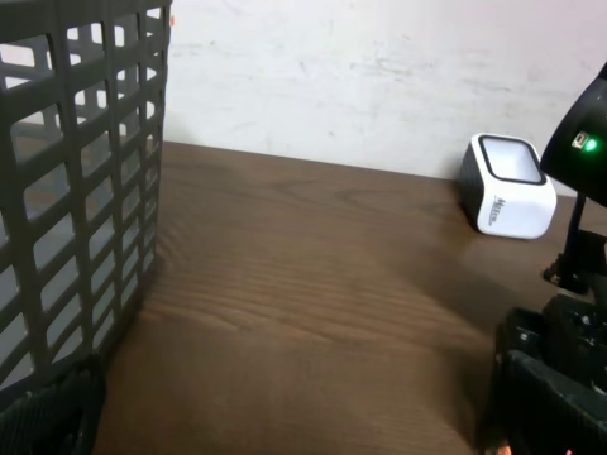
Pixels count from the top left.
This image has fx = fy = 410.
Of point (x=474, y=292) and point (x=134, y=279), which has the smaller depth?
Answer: point (x=134, y=279)
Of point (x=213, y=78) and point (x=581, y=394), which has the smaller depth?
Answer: point (x=581, y=394)
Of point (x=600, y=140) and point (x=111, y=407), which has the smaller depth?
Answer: point (x=600, y=140)
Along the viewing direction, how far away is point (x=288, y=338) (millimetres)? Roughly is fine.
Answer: approximately 320 mm
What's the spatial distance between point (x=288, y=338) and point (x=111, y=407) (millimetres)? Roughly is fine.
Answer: approximately 130 mm
